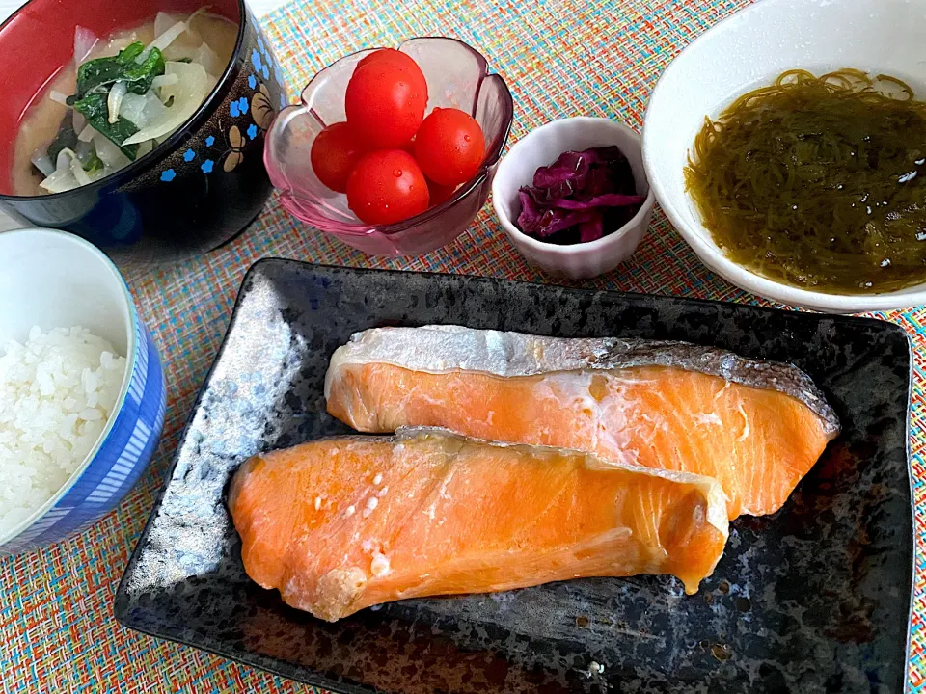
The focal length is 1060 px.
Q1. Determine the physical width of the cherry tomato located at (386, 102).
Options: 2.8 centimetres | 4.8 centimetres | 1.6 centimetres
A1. 2.8 centimetres

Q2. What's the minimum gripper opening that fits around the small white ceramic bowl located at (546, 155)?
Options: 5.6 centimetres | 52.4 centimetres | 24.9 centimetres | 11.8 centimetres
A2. 5.6 centimetres

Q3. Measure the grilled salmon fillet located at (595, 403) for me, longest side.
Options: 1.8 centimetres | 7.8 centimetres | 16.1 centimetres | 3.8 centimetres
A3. 16.1 centimetres

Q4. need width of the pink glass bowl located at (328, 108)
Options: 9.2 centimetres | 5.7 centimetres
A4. 9.2 centimetres

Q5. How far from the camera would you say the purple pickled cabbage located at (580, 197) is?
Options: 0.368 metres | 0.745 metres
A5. 0.368 metres

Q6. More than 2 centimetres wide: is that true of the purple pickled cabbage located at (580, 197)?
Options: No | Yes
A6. Yes

